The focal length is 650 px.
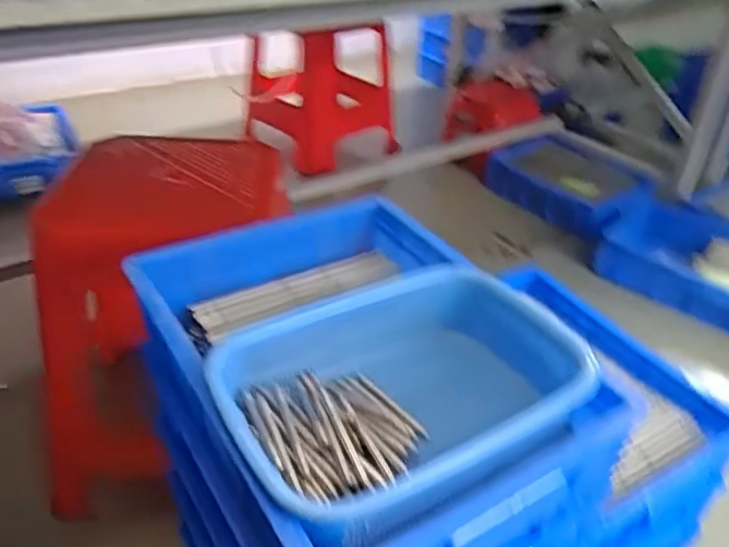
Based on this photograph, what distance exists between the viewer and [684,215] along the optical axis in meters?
1.708

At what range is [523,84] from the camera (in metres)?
2.202

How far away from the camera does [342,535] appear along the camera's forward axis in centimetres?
40.2

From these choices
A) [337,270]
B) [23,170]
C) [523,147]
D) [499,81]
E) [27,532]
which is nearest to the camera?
[337,270]

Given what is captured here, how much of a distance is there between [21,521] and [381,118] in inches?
57.55

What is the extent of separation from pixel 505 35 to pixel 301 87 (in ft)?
2.570

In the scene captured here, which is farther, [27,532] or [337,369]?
[27,532]

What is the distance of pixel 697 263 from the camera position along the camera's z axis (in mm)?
1503

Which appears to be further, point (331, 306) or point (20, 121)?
point (20, 121)

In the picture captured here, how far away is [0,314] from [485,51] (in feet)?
5.976

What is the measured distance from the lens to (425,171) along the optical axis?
170.0 cm

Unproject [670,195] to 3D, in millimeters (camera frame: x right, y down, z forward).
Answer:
(836, -213, 1733)

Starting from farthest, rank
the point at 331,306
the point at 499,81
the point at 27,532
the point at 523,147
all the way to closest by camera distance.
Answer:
the point at 499,81 > the point at 523,147 > the point at 27,532 > the point at 331,306

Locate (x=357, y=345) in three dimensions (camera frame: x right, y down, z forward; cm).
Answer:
(-0.6, 7.0, 62.3)

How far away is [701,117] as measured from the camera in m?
1.717

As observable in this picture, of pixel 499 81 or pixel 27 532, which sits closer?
pixel 27 532

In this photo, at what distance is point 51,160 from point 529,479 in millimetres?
1518

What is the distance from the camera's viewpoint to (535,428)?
1.522ft

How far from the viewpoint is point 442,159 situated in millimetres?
1784

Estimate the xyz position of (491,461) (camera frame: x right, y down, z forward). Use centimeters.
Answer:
(8.8, 13.0, 44.3)

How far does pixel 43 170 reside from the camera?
5.326ft

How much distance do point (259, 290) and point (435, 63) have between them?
213.8 centimetres

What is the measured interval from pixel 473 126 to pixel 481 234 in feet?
1.753
